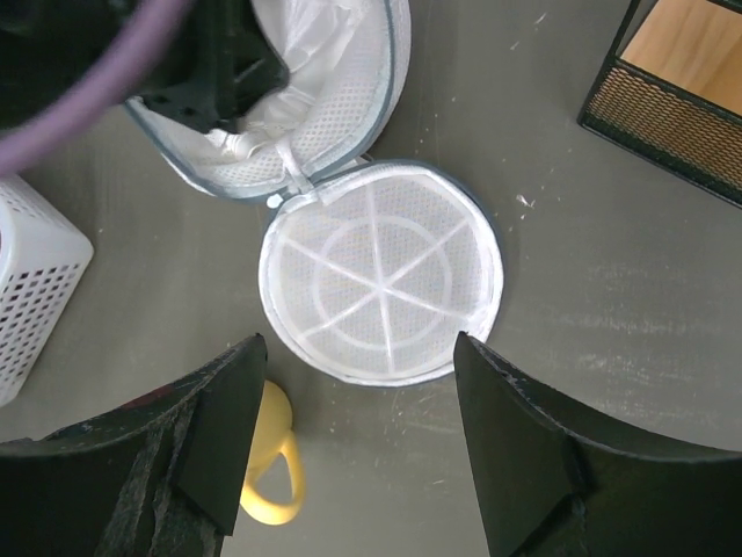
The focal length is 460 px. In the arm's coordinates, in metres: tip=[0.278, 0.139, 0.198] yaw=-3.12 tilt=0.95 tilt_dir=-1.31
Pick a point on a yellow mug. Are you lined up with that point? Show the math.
Yellow mug: pixel (274, 440)
Where the gripper would land, going straight down: (438, 320)
Error right in the picture ≈ -0.112 m
Error up in the picture ≈ -0.085 m
Picture right, in the arm's axes = (cos(yaw), sin(yaw)) = (cos(-3.12), sin(-3.12)) = (-1.000, -0.022)
Picture up, in the arm's axes = (-sin(yaw), cos(yaw)) = (0.022, -1.000)
Move = error right * picture right + error up * picture up = -0.112 * (-1.000, -0.022) + (-0.085) * (0.022, -1.000) = (0.110, 0.087) m
Target = tip + move = (0.278, 0.139) + (0.110, 0.087) = (0.388, 0.226) m
Length of the move = sqrt(0.110^2 + 0.087^2) = 0.140 m
Lined up (within 0.02 m)? 0.140 >= 0.02, so no
